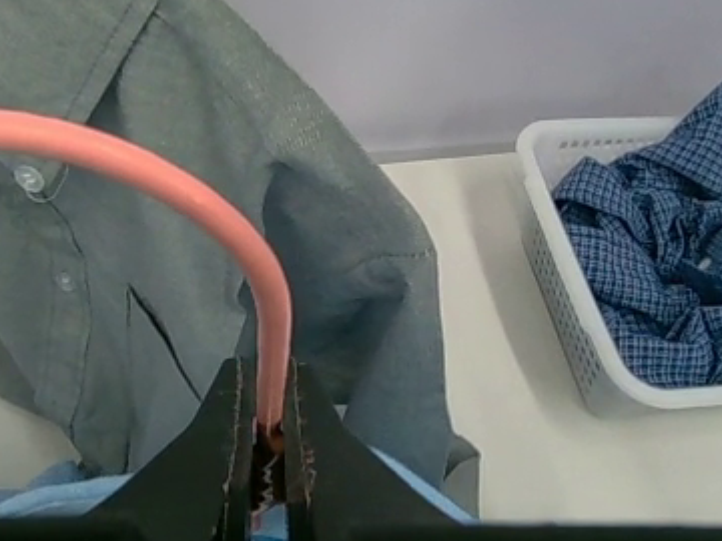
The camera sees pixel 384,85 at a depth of 27.8in.
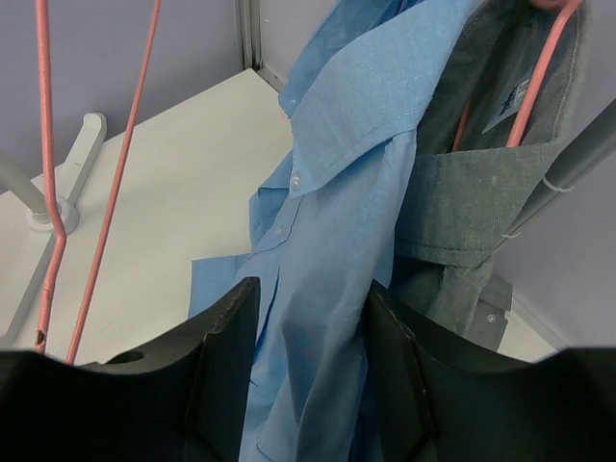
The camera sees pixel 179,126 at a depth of 24.8in.
